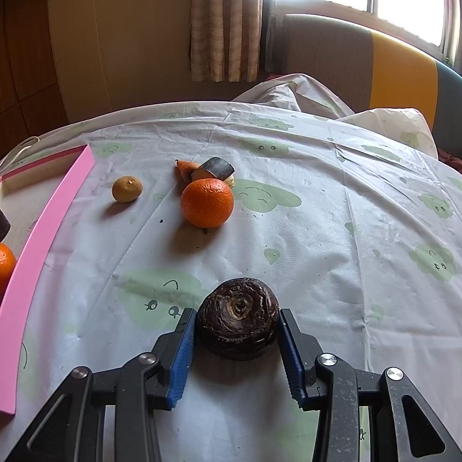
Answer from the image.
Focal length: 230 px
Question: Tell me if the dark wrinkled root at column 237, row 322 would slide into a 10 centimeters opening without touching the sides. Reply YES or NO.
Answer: YES

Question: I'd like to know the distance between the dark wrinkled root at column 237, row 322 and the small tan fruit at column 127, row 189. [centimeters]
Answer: I'd say 15.6 centimeters.

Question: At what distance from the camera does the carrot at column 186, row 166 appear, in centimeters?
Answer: Around 20.8 centimeters.

